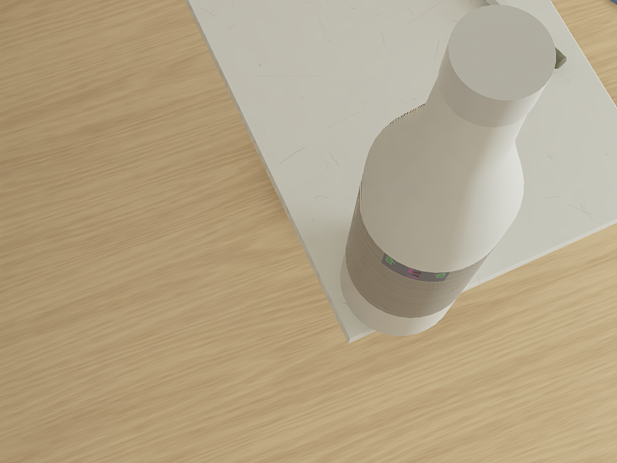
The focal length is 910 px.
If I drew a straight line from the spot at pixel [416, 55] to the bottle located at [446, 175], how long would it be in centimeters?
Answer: 23 cm
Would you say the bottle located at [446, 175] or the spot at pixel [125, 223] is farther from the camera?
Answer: The spot at pixel [125, 223]
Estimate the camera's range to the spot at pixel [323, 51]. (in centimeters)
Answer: 51 cm
